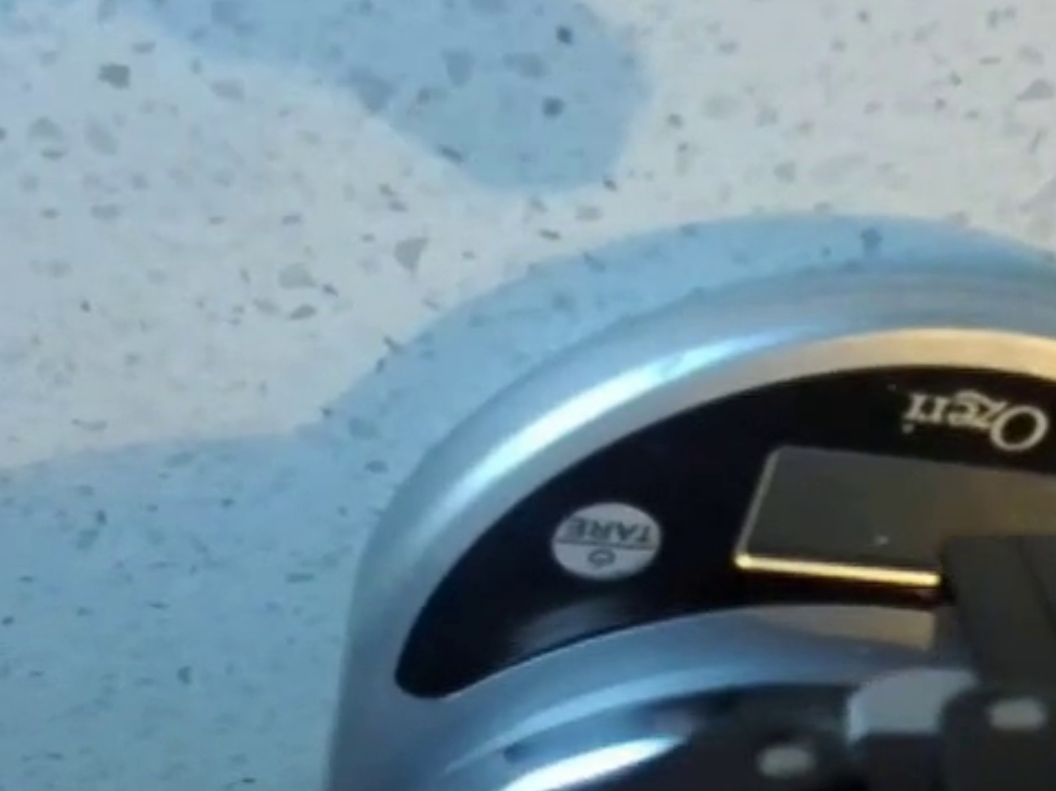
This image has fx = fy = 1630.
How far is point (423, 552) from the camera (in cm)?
22.4
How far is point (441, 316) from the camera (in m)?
0.223
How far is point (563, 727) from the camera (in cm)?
24.2
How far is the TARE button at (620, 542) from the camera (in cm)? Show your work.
Physical size ≈ 1.5 cm
Endpoints: (550, 542), (661, 542)
Size in pixels = 661 - 550 = 111 px
Distance = focal length * physical size / size in pixels = 1630 * 1.5 / 111 = 22.0 cm
